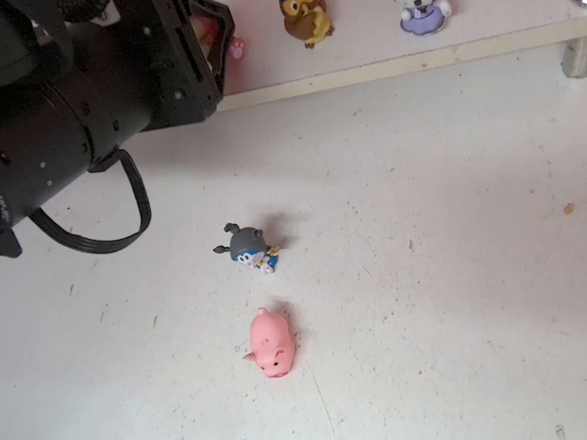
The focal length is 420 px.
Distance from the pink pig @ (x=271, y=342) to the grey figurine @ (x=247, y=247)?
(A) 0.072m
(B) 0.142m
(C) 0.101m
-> (A)
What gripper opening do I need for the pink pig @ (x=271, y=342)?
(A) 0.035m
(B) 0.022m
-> (A)
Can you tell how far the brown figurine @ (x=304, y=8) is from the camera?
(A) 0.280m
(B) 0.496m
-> (A)
